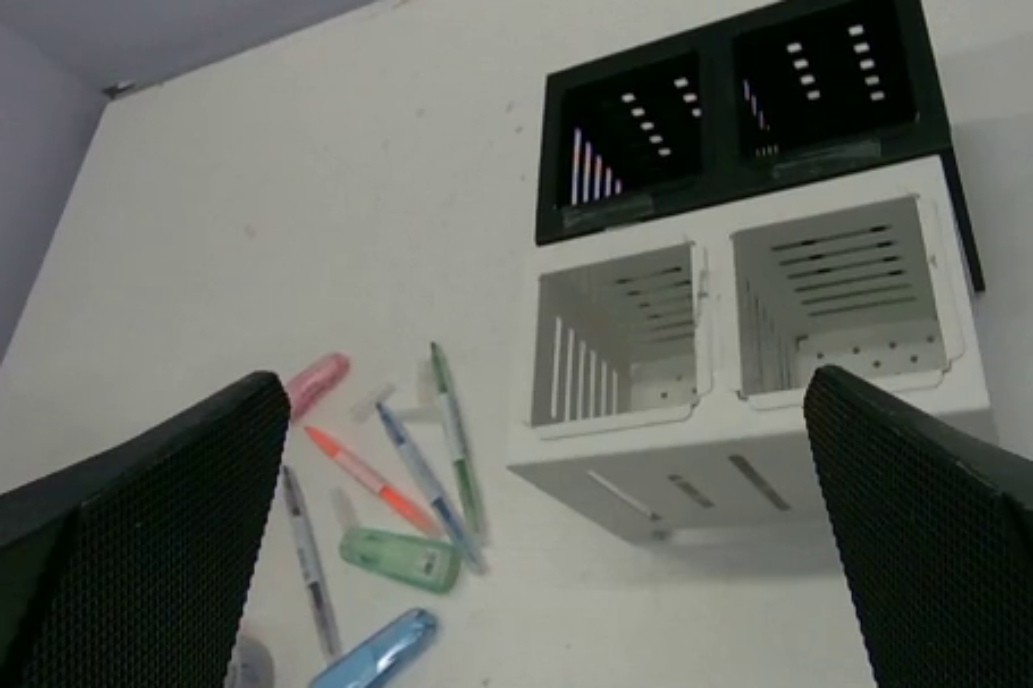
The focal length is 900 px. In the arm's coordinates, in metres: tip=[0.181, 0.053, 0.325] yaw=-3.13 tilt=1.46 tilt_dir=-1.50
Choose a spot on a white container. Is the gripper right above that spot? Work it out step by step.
White container: pixel (675, 341)
Going straight down, the gripper lands at: (905, 644)
Gap right in the image ≈ -0.078 m
Gap up in the image ≈ 0.146 m
Image right, in the arm's axes = (cos(yaw), sin(yaw)) = (cos(-3.13), sin(-3.13)) = (-1.000, -0.012)
Image up, in the arm's axes = (-sin(yaw), cos(yaw)) = (0.012, -1.000)
Move = gap right × image right + gap up × image up = -0.078 × (-1.000, -0.012) + 0.146 × (0.012, -1.000) = (0.080, -0.145) m
Target = tip + move = (0.181, 0.053) + (0.080, -0.145) = (0.261, -0.092) m
Length of the move = √(0.080² + (-0.145)²) = 0.166 m
Lined up (within 0.02 m)? 0.166 ≥ 0.02, so no
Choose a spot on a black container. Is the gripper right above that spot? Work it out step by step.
Black container: pixel (811, 87)
Going straight down, the gripper lands at: (905, 644)
Gap right in the image ≈ 0.018 m (as if seen from straight overhead; perspective puts the point's pixel left of the landing spot)
Gap up in the image ≈ 0.254 m
Image right, in the arm's axes = (cos(yaw), sin(yaw)) = (cos(-3.13), sin(-3.13)) = (-1.000, -0.012)
Image up, in the arm's axes = (-sin(yaw), cos(yaw)) = (0.012, -1.000)
Move = gap right × image right + gap up × image up = 0.018 × (-1.000, -0.012) + 0.254 × (0.012, -1.000) = (-0.015, -0.254) m
Target = tip + move = (0.181, 0.053) + (-0.015, -0.254) = (0.166, -0.201) m
Length of the move = √((-0.015)² + (-0.254)²) = 0.254 m
Lined up (within 0.02 m)? 0.254 ≥ 0.02, so no
